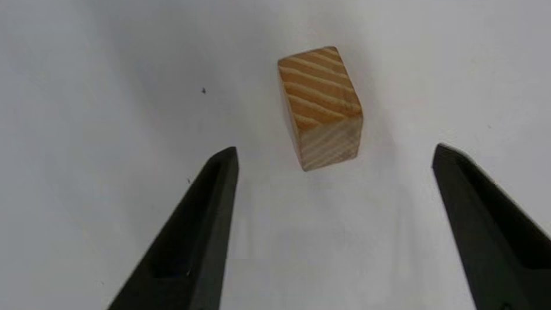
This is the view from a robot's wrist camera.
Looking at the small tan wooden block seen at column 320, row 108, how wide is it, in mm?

approximately 25mm

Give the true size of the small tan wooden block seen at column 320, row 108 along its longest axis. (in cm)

approximately 4.7cm

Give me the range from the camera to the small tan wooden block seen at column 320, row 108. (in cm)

approximately 13.4cm

